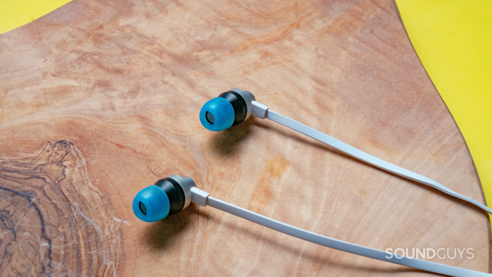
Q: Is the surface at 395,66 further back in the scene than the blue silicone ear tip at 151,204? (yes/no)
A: yes
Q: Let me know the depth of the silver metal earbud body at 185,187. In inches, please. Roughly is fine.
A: 6
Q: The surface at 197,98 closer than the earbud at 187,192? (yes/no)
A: no
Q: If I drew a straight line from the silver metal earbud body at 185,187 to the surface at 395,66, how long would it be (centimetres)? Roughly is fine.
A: 10
